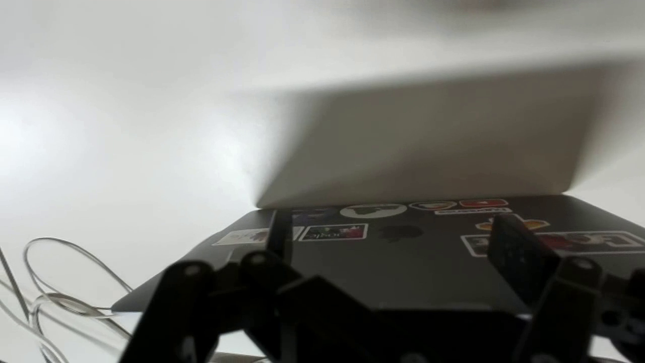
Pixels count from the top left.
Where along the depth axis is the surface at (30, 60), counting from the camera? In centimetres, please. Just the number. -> 36
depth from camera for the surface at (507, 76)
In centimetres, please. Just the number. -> 31
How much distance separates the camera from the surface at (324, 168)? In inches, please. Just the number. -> 14
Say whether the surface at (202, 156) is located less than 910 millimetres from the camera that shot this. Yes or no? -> Yes.
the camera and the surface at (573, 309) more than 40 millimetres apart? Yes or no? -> Yes.
